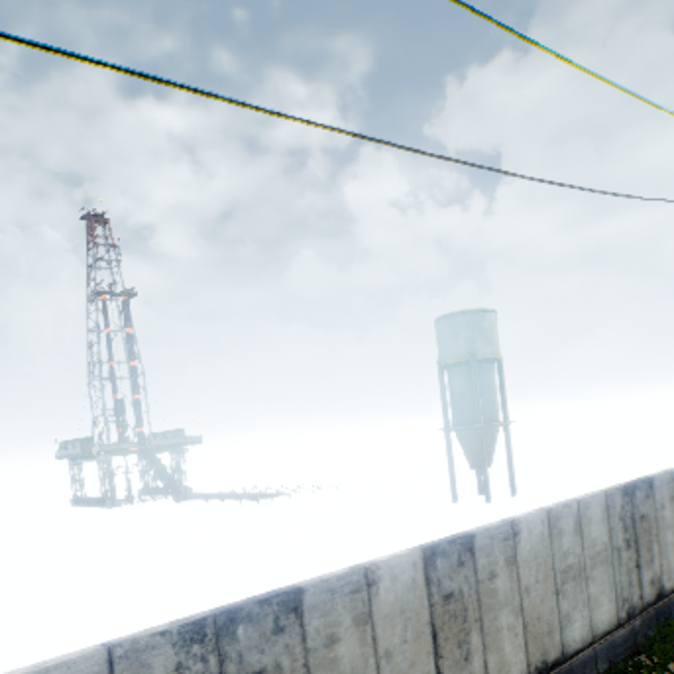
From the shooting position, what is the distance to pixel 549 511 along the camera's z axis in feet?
38.2

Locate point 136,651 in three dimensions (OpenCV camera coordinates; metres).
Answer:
(-2.06, 3.22, 5.89)

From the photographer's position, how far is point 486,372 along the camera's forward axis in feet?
140

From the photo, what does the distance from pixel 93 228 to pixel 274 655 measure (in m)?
80.0

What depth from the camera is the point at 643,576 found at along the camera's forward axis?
45.7 feet

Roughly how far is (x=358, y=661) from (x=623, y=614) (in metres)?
8.09

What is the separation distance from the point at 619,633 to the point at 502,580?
15.0 feet

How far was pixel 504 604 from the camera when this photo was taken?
1020 cm

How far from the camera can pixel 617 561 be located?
13.2 m

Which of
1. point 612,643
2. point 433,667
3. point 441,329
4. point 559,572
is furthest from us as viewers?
point 441,329

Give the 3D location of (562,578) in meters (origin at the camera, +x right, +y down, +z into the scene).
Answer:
(4.33, 4.69, 11.59)

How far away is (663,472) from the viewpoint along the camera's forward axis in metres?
15.5

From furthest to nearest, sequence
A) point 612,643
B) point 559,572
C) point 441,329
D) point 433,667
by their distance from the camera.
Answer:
point 441,329 → point 612,643 → point 559,572 → point 433,667

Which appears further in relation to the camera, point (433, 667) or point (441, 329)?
point (441, 329)

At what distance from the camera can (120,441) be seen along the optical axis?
74068 millimetres

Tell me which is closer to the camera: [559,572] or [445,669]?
[445,669]

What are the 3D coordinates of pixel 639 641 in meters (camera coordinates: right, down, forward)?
(6.74, 6.83, 13.26)

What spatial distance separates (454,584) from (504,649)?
1.79 meters

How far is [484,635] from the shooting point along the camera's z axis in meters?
9.70

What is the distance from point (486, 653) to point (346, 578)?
3.49m

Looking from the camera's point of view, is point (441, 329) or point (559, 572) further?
point (441, 329)

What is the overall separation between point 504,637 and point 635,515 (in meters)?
5.74

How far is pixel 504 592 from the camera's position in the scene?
1026 centimetres
